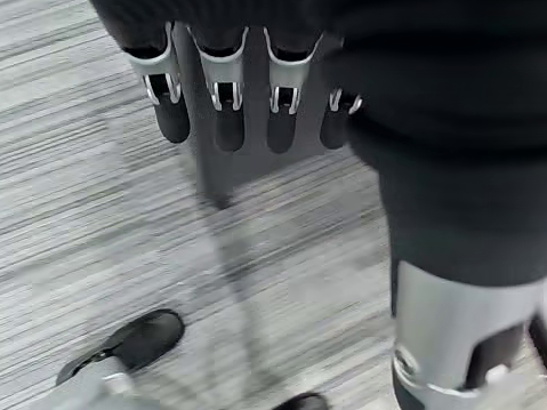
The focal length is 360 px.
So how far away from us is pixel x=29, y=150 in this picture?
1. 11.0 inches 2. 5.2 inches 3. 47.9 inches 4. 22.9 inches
4
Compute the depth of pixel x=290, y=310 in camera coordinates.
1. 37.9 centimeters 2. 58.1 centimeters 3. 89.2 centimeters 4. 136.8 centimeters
2
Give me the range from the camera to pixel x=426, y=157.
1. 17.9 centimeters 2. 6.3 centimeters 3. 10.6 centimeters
2
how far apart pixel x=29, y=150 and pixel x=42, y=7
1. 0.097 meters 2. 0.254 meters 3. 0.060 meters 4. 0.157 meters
2
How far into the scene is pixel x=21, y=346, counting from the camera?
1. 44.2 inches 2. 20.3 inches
2
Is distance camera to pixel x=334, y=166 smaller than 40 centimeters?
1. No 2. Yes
1
